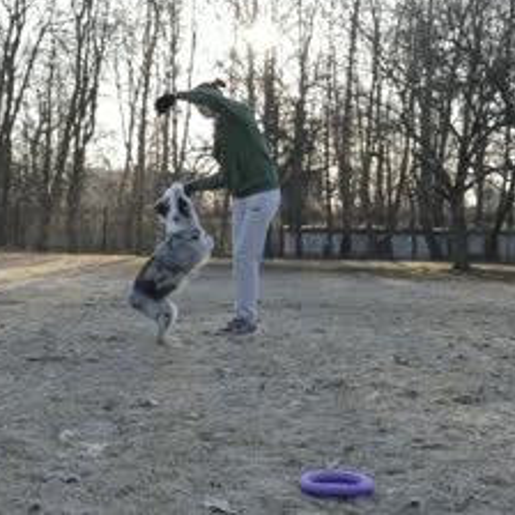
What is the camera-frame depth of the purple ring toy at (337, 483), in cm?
412.7
